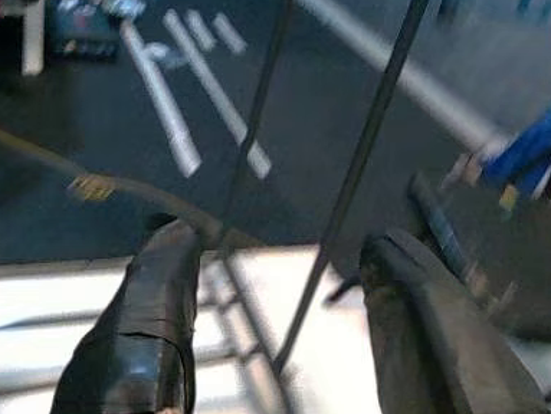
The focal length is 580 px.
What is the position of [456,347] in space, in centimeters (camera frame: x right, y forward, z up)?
(2.2, 7.5, -1.7)

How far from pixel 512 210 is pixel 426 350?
934 millimetres

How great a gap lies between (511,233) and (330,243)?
0.320 m

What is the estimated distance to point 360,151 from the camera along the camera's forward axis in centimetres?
65.2

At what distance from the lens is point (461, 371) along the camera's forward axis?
72 millimetres

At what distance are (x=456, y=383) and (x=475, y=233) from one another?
2.758 ft

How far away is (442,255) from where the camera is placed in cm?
85.8

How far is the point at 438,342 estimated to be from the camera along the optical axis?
0.076 metres

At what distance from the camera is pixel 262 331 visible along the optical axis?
909 mm

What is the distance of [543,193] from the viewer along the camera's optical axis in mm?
1008

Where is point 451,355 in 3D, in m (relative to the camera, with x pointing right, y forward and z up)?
(0.021, 0.074, -0.018)

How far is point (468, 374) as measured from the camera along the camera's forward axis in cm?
7.2

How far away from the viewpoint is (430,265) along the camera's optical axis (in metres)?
0.094

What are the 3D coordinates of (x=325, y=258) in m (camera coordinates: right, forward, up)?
(0.063, 0.749, -0.065)

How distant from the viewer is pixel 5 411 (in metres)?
0.828
